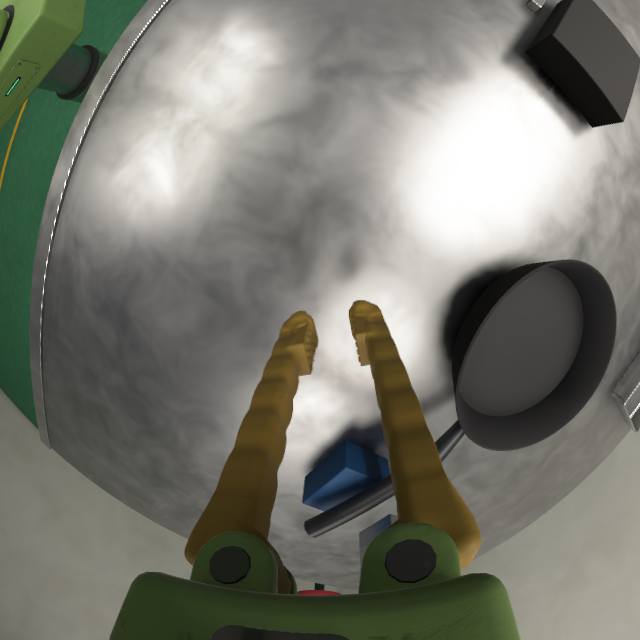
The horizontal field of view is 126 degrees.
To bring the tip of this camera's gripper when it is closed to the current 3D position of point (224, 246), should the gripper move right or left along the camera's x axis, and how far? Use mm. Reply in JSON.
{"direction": "left", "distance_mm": 83}

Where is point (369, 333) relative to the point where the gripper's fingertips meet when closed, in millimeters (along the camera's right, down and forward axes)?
(15, 2, -39)

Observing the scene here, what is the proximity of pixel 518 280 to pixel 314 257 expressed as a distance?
5.99 inches

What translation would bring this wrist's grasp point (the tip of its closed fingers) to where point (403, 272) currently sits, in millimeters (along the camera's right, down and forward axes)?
(57, -41, 44)

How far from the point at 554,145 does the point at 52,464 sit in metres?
3.40

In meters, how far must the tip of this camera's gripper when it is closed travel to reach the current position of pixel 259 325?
0.09

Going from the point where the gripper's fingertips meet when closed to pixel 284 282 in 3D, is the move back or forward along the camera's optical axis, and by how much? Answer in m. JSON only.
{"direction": "forward", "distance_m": 0.052}

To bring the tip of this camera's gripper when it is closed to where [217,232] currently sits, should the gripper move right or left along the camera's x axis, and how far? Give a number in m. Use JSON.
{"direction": "left", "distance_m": 0.089}

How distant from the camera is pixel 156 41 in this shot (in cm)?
14.5

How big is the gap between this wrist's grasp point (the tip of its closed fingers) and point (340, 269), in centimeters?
6.3

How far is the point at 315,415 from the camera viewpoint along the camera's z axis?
0.27 meters

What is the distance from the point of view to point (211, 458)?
0.31m

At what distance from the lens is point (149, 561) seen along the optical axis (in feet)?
5.14

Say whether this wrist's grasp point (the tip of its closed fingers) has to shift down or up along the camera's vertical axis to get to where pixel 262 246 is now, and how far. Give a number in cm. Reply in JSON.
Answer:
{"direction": "up", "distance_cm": 6.1}

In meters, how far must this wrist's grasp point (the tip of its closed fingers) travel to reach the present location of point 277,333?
0.08

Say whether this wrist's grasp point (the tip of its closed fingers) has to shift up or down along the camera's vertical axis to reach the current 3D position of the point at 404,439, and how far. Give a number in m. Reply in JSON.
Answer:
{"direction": "down", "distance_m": 0.027}

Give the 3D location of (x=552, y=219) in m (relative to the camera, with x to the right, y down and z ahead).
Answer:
(0.207, -0.089, 0.189)

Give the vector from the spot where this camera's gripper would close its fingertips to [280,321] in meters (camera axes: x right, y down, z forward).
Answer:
(-0.040, -0.003, 0.064)

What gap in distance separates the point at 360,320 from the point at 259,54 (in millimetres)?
220

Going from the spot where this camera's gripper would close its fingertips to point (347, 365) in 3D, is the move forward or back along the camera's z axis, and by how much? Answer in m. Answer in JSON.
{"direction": "forward", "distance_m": 0.075}
